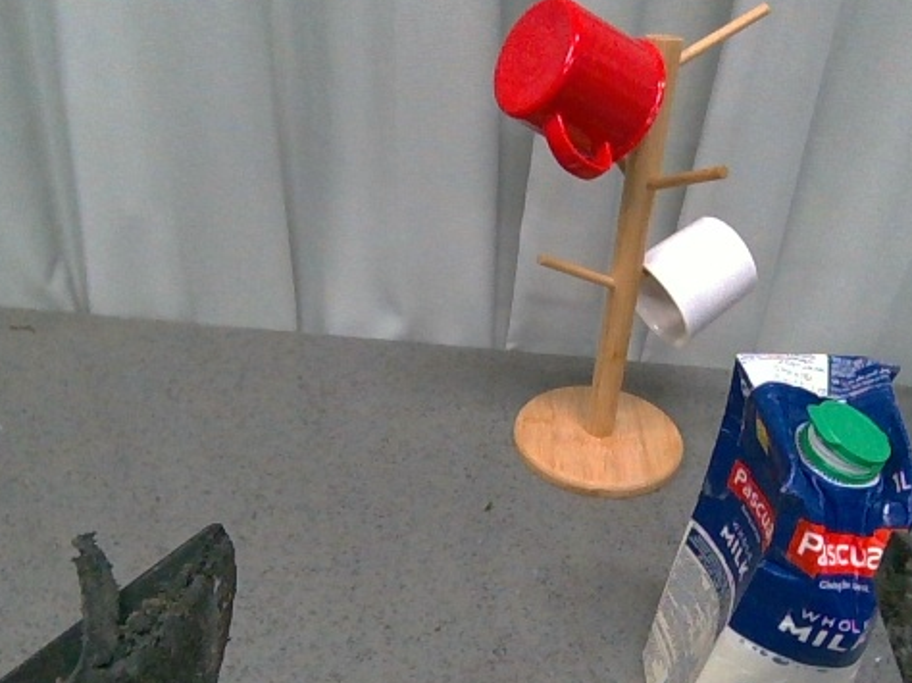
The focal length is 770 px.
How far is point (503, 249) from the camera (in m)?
0.674
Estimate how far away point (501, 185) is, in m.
0.644
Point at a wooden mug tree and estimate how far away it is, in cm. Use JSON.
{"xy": [591, 439], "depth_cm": 58.7}
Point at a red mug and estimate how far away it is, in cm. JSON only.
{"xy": [583, 83], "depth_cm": 40.0}
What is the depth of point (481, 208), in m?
0.645
